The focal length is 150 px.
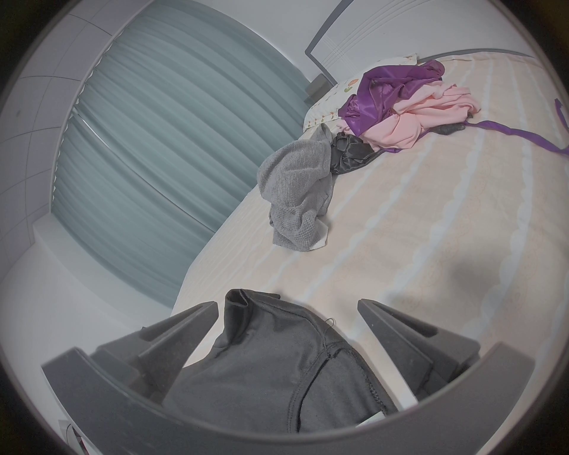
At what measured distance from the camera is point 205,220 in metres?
1.46

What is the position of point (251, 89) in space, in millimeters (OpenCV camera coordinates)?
(-280, -1194, 1038)

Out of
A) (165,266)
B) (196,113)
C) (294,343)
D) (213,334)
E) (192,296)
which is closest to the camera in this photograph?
(294,343)

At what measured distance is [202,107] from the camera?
100.5 centimetres

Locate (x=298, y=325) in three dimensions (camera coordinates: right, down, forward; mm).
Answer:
(17, 111, 154)

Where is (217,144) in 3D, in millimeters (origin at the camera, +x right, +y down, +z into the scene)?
(-588, -735, 1188)

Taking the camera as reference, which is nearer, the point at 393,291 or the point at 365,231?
the point at 393,291

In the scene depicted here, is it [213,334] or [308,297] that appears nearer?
[308,297]

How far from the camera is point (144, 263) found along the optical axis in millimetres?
1490

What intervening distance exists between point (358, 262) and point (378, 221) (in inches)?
2.39

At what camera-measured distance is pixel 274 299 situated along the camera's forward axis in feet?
0.61

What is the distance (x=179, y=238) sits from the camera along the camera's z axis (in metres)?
1.48

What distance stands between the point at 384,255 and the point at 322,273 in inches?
3.21

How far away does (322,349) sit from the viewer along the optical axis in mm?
122

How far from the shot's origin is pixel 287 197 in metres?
0.24

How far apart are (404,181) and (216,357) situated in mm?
428

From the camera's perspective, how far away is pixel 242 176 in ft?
4.47

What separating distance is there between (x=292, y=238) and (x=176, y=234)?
1698 mm

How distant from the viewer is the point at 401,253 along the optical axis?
0.13 meters

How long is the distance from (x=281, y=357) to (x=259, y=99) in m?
1.61

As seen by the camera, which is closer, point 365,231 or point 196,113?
point 365,231

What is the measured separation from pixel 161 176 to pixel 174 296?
163.0cm

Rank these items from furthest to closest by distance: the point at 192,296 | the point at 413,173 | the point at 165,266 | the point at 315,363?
the point at 165,266, the point at 192,296, the point at 413,173, the point at 315,363
